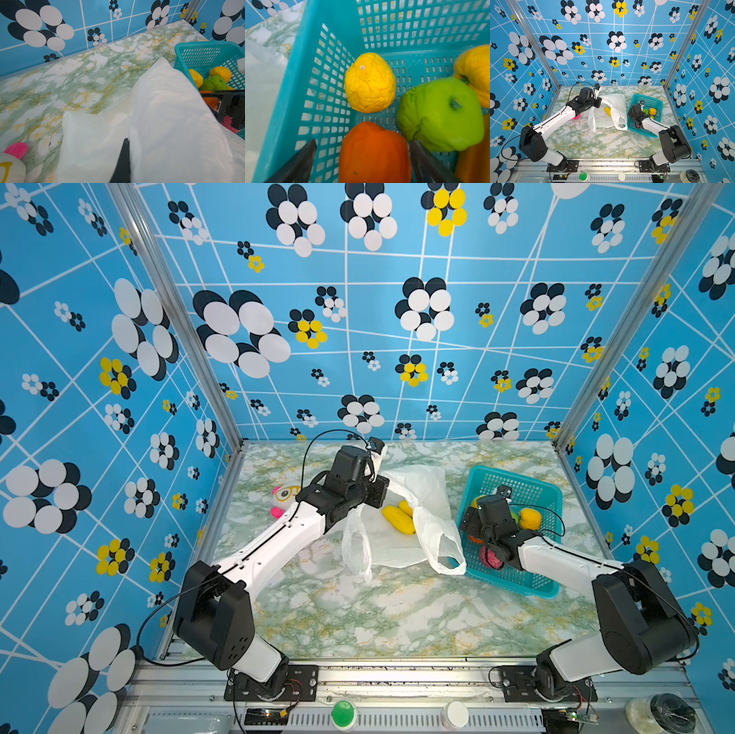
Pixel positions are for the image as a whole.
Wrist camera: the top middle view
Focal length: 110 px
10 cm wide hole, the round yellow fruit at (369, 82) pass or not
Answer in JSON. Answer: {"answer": true}
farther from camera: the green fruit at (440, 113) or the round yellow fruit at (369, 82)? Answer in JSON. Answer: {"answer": "round yellow fruit"}
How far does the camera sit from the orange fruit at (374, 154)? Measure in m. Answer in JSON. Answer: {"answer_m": 0.084}
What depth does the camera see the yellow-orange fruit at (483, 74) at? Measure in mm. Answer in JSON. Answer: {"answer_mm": 105}
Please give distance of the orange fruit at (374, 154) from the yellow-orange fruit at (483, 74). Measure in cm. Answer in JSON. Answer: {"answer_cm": 12.6}
